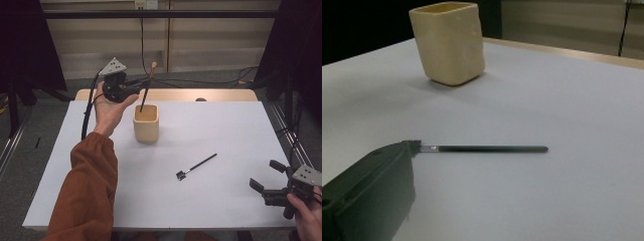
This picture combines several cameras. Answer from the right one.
Work out how far the cup located at column 447, row 43 is from the camera's viewpoint.
Answer: around 37.6 centimeters
Does the cup located at column 447, row 43 fit in 6 centimeters of space side to side?
Answer: no
